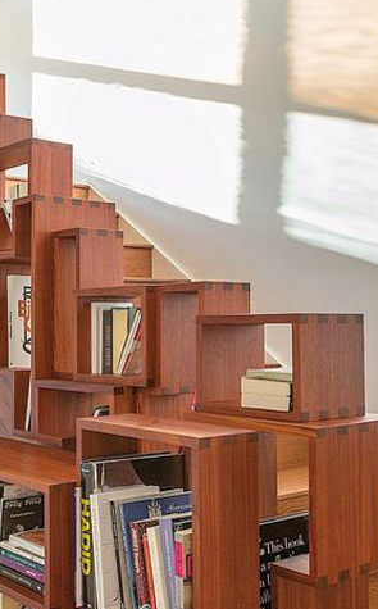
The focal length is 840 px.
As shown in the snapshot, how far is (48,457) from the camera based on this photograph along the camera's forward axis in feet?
7.02

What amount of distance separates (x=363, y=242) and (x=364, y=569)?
4.09 ft

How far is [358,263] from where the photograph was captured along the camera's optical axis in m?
2.69

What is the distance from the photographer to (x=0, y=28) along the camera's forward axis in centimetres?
412

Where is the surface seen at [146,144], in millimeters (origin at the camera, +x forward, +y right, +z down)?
(3372, -171, -640)

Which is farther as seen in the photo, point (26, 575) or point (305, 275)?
point (305, 275)

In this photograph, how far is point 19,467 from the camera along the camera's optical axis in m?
1.98

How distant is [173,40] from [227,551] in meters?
2.28

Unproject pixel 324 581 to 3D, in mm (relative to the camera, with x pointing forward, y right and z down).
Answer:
(1602, 253, 520)

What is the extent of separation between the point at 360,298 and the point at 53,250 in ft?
3.24

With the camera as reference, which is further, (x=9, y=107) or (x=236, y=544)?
(x=9, y=107)

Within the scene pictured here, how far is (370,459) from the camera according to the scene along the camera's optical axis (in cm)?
166

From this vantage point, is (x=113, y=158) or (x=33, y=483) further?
(x=113, y=158)

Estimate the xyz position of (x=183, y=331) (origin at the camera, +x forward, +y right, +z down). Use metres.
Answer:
(2.01, -0.01, 0.06)

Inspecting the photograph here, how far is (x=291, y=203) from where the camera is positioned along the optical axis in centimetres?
288

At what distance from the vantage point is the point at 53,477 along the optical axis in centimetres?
185

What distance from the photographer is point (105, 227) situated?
2.47m

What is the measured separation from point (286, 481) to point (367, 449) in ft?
3.10

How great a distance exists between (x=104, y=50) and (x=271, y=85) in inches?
37.4

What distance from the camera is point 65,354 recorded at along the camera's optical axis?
230 cm

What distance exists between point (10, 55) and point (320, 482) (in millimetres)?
3136

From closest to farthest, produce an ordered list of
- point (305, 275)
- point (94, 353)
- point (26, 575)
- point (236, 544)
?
point (236, 544) < point (26, 575) < point (94, 353) < point (305, 275)

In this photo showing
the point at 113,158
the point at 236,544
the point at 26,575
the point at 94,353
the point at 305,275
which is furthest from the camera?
the point at 113,158
